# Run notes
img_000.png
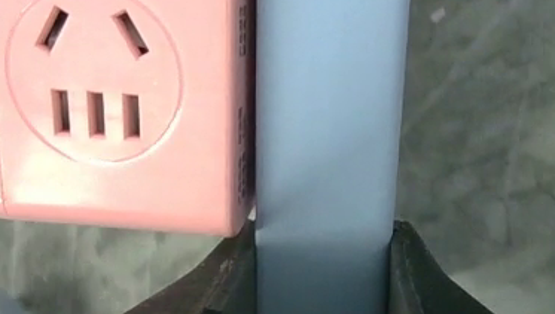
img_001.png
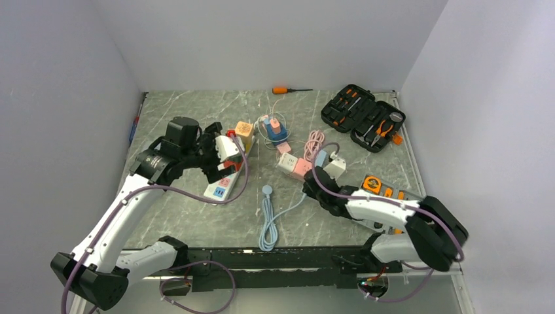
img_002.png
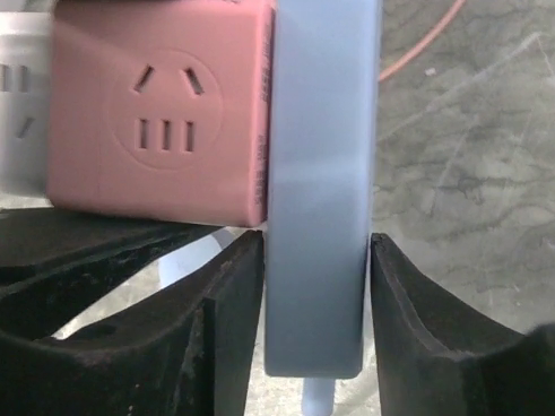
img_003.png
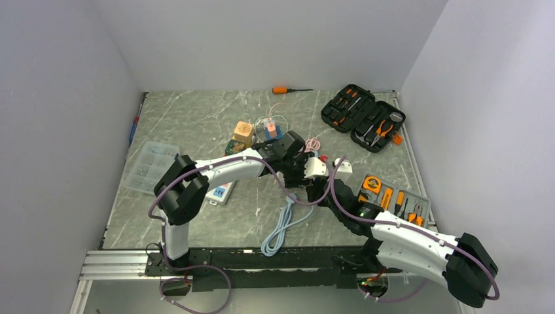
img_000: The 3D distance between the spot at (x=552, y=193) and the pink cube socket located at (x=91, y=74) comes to 11.3 centimetres.
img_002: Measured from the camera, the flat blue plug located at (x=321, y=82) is 12.5 centimetres away.
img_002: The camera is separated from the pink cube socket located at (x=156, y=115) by 12.9 centimetres.
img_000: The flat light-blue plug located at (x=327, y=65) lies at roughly 12.0 centimetres from the camera.
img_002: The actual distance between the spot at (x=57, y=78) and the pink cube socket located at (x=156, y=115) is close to 3.0 centimetres.
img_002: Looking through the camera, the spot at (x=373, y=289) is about 12.2 centimetres away.
